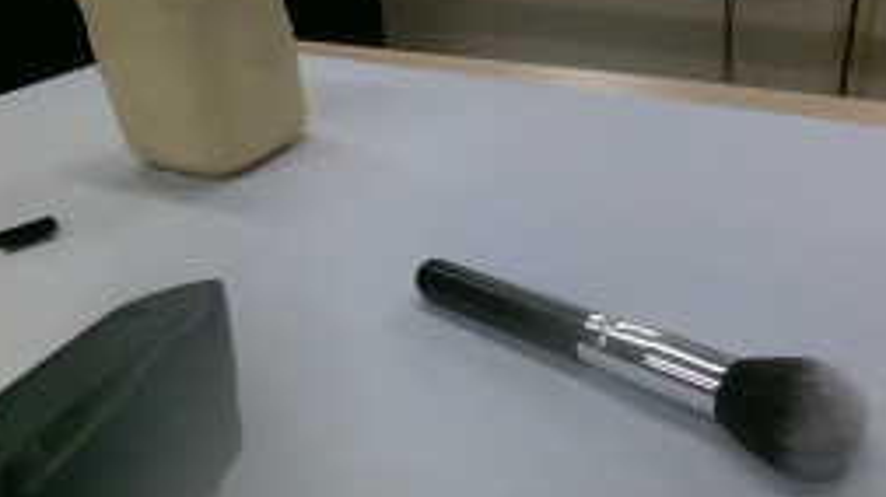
the shiny metal ferrule seen at <667, 365> end-to-end length - 45 mm
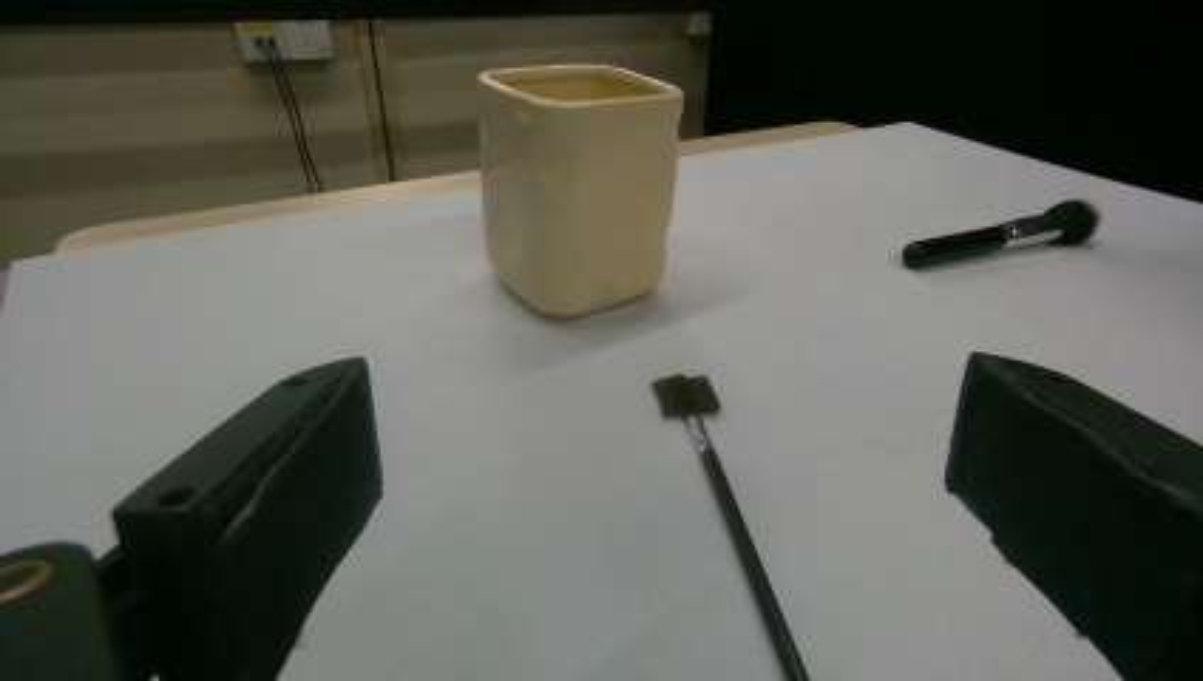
the cup end-to-end length - 134 mm
